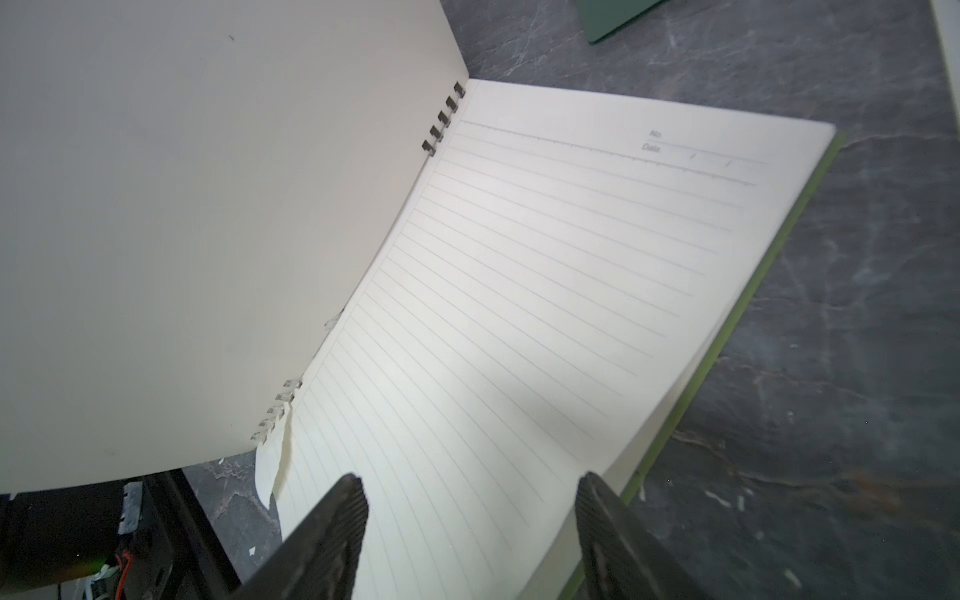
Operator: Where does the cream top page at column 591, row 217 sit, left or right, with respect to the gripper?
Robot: Right.
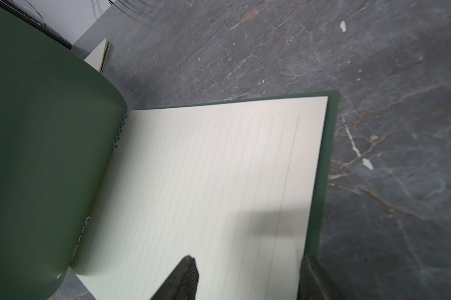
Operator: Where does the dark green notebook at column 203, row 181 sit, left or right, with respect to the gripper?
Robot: Left.
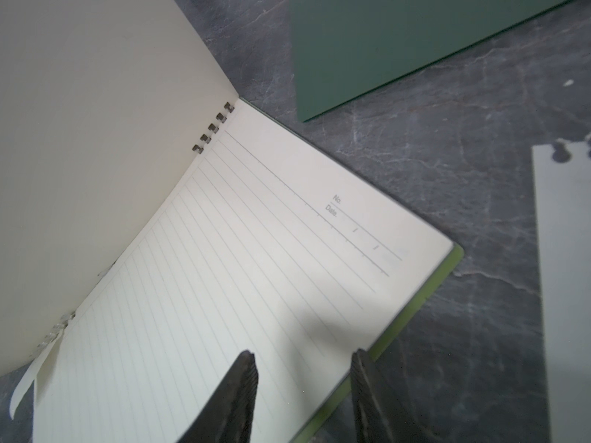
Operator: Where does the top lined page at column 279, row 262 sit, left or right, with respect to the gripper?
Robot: Left.
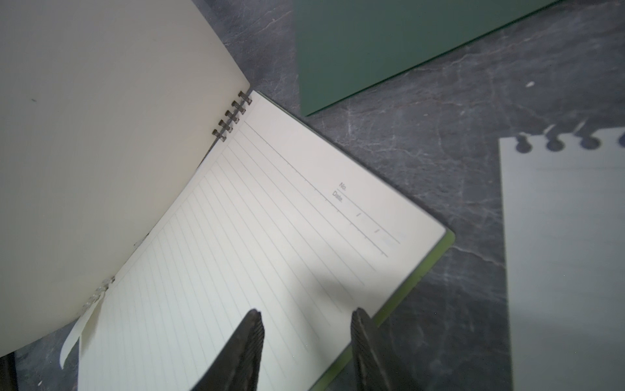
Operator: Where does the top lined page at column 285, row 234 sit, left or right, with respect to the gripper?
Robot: Left.
